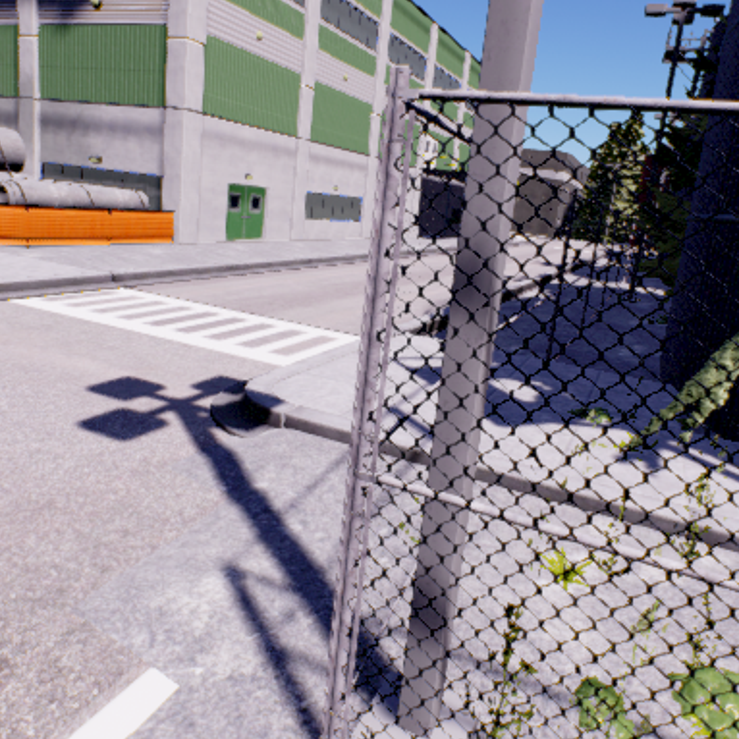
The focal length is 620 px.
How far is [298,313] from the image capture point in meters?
14.2

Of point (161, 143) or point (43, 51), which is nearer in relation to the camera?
point (161, 143)

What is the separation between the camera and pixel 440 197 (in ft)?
164

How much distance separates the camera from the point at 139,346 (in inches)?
405

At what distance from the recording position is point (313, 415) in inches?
281

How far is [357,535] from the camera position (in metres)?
2.82

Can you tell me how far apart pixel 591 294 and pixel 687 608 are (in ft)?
68.6

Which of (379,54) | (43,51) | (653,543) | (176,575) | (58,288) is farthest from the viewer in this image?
(379,54)

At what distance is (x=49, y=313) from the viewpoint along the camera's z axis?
11837 mm

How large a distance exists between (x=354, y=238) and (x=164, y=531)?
3383 centimetres

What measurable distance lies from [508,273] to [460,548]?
26964 mm

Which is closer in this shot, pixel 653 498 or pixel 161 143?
pixel 653 498

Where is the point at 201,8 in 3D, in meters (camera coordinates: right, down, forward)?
(-6.22, -13.54, 22.57)

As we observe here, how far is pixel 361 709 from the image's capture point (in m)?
3.45

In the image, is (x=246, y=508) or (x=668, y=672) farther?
(x=246, y=508)

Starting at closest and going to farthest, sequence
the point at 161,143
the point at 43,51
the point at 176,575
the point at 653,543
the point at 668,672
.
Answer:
1. the point at 668,672
2. the point at 176,575
3. the point at 653,543
4. the point at 161,143
5. the point at 43,51

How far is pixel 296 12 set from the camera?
27.9 meters

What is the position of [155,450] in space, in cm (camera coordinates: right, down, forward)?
(-218, 80, 658)

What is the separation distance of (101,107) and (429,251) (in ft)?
57.6

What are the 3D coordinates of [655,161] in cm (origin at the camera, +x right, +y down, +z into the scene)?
(939, -686, 1922)

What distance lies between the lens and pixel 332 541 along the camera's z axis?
16.5ft

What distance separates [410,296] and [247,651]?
1526cm

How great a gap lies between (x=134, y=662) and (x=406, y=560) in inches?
76.5
